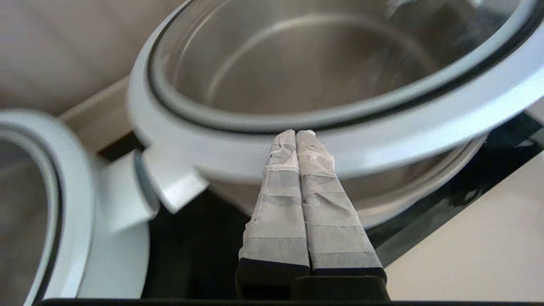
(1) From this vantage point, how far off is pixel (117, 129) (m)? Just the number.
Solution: 0.430
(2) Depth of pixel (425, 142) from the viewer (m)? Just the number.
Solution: 0.120
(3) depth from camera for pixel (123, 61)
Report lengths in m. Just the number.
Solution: 0.440
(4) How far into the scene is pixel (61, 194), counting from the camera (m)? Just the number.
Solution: 0.245
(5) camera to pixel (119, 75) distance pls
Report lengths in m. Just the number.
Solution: 0.452
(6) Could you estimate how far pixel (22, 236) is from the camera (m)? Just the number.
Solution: 0.364
